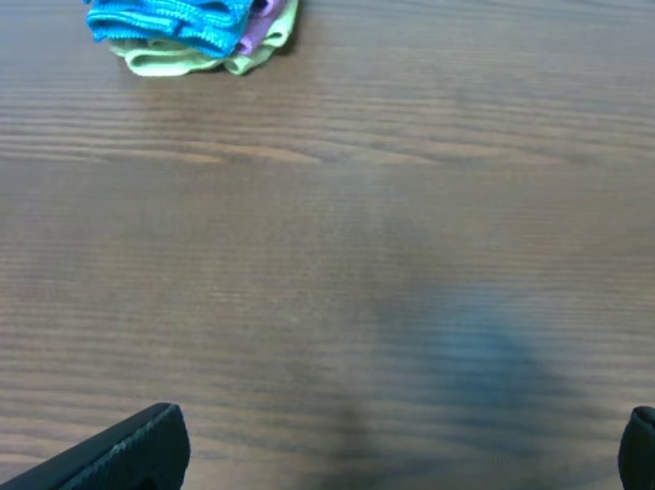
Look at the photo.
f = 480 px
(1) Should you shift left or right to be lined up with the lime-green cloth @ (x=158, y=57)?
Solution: left
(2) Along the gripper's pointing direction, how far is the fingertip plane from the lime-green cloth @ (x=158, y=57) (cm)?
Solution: 30.4
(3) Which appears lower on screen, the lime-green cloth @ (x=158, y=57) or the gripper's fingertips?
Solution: the gripper's fingertips
